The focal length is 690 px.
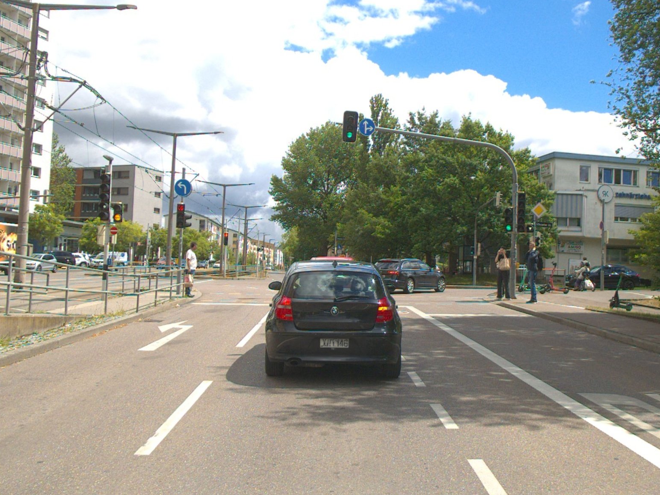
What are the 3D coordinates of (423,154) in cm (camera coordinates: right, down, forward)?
(767, -723, 5600)

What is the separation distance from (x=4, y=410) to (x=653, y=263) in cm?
1633

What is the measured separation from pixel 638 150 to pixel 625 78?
1922 millimetres

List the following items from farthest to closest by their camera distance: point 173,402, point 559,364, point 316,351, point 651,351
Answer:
point 651,351 > point 559,364 > point 316,351 > point 173,402

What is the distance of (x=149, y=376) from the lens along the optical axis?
8.59 m

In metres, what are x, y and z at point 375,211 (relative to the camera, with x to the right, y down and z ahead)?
(4.34, -3.29, 65.71)

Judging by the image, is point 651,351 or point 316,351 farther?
point 651,351

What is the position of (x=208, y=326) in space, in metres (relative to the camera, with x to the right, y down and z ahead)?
(-2.54, 1.57, 14.42)

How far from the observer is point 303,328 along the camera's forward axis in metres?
7.75

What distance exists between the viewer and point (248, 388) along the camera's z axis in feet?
25.8

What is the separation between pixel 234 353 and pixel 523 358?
14.5ft

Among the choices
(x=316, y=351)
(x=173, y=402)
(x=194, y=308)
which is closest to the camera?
(x=173, y=402)

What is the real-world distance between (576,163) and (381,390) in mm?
54572

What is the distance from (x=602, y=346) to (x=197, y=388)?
7489 mm

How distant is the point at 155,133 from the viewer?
48215mm

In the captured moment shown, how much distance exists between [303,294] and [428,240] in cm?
4562

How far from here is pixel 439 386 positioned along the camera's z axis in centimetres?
816

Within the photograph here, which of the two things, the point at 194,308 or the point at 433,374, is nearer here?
the point at 433,374

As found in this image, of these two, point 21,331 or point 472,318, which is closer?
point 21,331

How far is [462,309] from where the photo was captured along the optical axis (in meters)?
20.0

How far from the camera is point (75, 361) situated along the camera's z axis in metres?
9.61

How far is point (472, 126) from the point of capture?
53467mm

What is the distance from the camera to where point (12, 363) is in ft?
30.1
